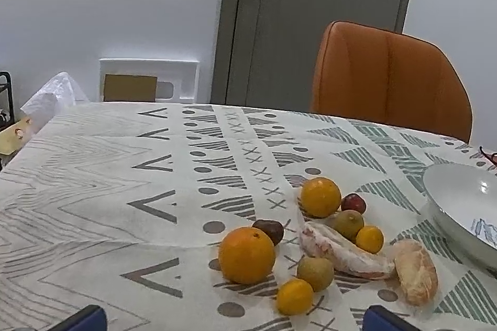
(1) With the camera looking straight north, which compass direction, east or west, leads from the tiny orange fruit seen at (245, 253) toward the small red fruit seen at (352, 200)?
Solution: east
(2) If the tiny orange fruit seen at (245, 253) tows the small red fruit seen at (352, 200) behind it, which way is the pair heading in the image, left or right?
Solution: left
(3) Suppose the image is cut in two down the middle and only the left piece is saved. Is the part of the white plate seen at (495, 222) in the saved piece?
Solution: no
